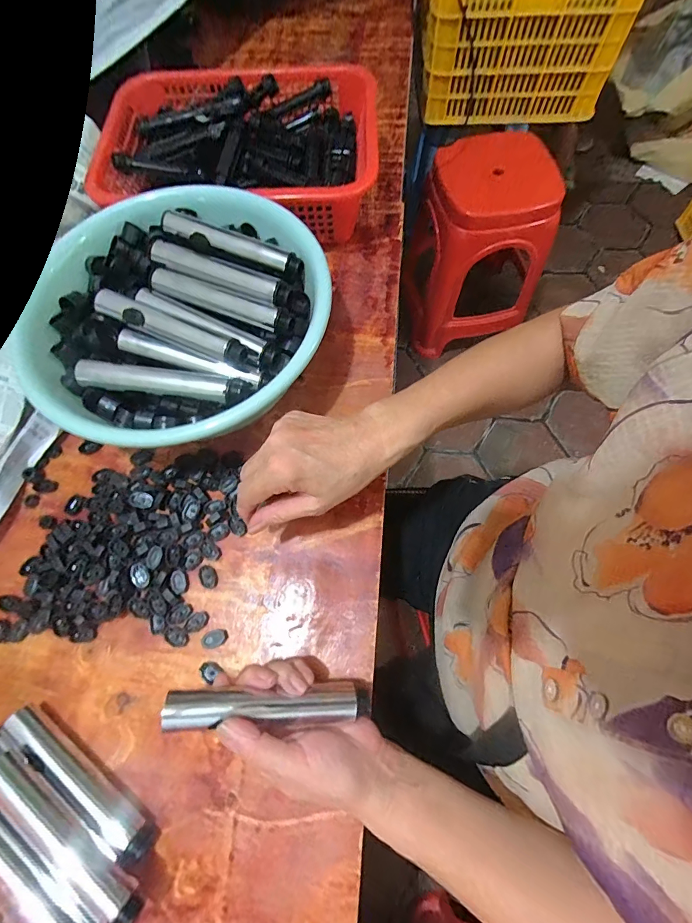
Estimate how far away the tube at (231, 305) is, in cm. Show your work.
Edges: (151, 276), (293, 329)
Real span ≈ 15.2 cm
Span in pixels = √((293 − 151)² + (329 − 276)²) = 152 px
Focal length ≈ 390 px
Distance = focal length × real span / span in pixels = 390 × 15.2 / 152 = 39.0 cm
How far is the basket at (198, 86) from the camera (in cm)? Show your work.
Edges: (103, 123), (378, 171)
Real span ≈ 36.6 cm
Span in pixels = √((378 − 103)² + (171 − 123)²) = 279 px
Distance = focal length × real span / span in pixels = 390 × 36.6 / 279 = 51.2 cm
